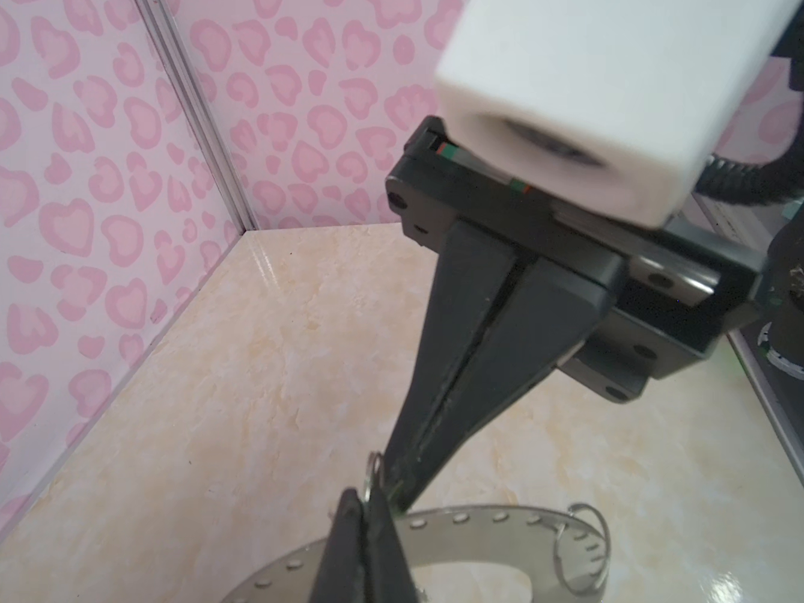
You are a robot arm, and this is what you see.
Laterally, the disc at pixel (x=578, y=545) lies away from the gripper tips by 6 cm right.
